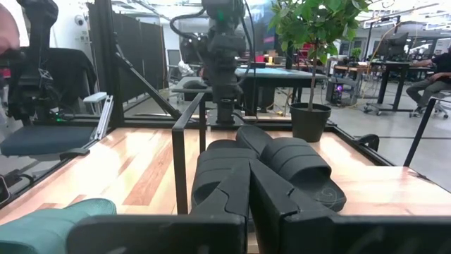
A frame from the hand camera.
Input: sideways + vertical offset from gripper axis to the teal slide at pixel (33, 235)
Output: Left: 0.209 m / down: 0.129 m
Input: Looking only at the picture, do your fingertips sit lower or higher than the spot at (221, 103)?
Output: Lower
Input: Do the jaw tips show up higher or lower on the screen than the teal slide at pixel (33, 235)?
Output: Higher
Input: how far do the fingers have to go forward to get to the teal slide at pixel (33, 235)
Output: Around 0.084 m
